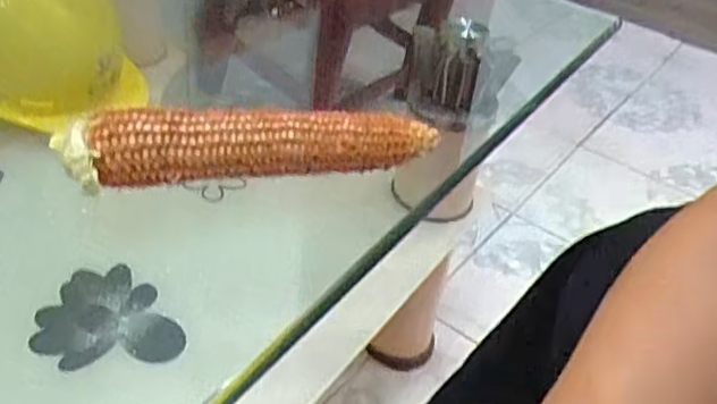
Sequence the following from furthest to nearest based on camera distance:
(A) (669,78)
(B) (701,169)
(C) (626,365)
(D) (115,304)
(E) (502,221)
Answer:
1. (A) (669,78)
2. (B) (701,169)
3. (E) (502,221)
4. (D) (115,304)
5. (C) (626,365)

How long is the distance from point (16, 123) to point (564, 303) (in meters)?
0.611

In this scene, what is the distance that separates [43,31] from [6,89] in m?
0.074

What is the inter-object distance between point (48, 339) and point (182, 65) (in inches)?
22.06

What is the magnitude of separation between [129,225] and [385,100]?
0.896m

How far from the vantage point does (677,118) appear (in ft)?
5.577

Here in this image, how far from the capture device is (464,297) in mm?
1023

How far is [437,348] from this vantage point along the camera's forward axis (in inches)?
37.90

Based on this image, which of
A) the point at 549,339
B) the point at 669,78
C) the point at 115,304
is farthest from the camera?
the point at 669,78

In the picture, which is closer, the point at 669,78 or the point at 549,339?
the point at 549,339

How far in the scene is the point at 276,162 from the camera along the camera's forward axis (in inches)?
16.06

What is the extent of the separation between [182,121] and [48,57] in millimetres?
454

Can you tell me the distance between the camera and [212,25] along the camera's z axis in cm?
118.5

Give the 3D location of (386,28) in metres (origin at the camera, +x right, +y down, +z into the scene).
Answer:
(0.057, -0.355, 1.428)

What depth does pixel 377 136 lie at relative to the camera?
0.425 metres

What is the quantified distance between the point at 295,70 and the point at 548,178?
523 millimetres

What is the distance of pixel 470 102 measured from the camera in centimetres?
68.5

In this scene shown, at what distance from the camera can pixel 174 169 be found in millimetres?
391

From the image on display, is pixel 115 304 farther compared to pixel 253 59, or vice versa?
pixel 253 59

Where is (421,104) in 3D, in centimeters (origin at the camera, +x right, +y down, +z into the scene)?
(6.1, -9.4, 67.2)

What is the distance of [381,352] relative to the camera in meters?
0.893

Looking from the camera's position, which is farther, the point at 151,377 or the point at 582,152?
the point at 582,152

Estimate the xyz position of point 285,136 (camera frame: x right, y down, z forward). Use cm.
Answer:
(-4.3, -3.8, 40.6)
